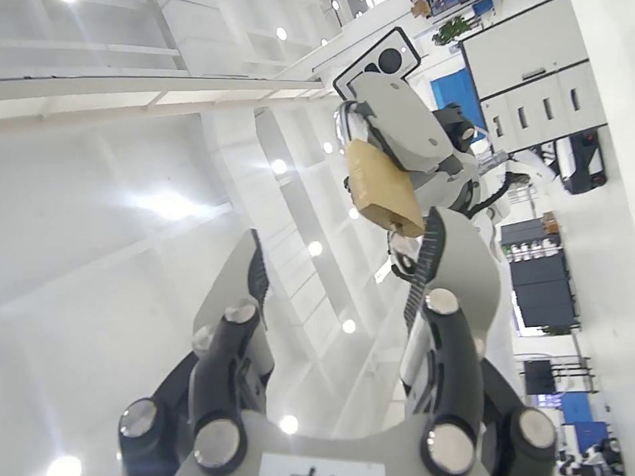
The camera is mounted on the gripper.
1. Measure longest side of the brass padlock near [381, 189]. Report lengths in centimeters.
Around 4.3 centimeters
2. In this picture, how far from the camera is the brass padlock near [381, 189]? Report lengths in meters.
Around 0.139 meters
